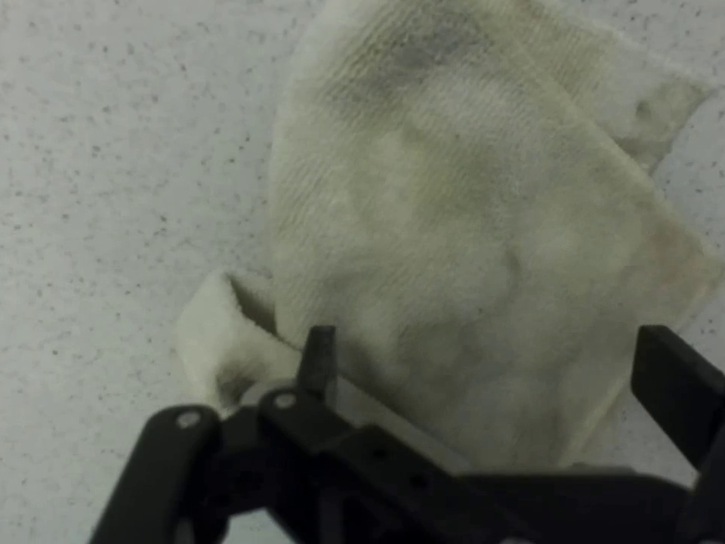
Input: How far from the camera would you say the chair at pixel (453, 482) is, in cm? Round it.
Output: Not found.
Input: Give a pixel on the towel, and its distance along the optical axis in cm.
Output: (472, 203), 17cm
